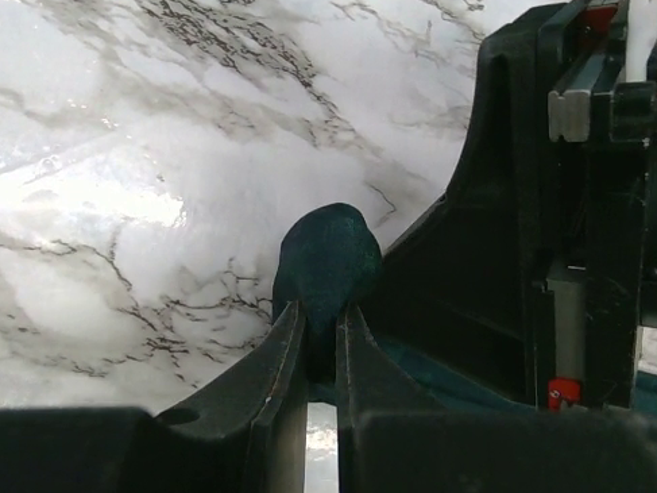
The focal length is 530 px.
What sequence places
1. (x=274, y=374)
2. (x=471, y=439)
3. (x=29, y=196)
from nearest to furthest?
1. (x=471, y=439)
2. (x=274, y=374)
3. (x=29, y=196)

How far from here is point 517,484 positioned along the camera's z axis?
31 mm

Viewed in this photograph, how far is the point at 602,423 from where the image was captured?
0.034 metres

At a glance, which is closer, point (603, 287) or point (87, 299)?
point (603, 287)

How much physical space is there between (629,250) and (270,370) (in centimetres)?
7.3

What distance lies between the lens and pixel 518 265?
0.452 feet

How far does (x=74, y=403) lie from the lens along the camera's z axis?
18.1cm

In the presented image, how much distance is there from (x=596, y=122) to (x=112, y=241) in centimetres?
15.7

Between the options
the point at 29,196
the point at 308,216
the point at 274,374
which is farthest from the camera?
the point at 29,196

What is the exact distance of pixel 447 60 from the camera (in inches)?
9.07

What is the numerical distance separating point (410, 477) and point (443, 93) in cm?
21.8

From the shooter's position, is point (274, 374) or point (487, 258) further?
point (487, 258)

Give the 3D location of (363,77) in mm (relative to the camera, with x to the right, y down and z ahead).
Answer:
(15, -70, 218)

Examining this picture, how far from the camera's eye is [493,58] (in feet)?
0.356

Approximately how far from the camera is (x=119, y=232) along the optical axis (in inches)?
7.38

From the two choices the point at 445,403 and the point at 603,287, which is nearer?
the point at 603,287

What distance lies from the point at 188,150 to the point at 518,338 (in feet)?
0.430

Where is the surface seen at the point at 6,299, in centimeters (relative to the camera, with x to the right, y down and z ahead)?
(-10.6, 1.7, 17.6)

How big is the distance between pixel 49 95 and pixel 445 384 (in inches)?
7.14

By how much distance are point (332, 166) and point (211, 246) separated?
5.7cm

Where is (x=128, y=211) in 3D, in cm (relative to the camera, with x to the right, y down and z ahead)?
(-7.0, -1.2, 18.9)

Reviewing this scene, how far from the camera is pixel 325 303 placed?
13.6cm

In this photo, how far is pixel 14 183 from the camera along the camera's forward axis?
17.8 cm
